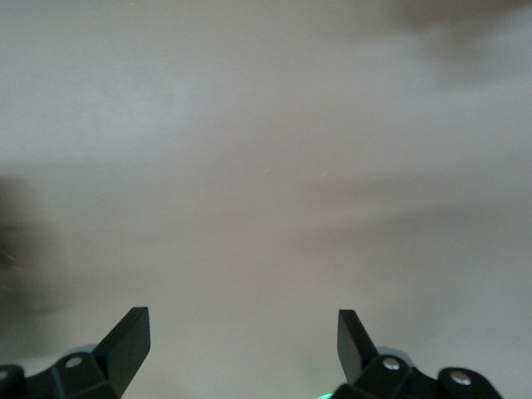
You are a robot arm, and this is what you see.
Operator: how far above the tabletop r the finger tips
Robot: 403mm
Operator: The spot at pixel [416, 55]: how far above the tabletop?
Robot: 0mm
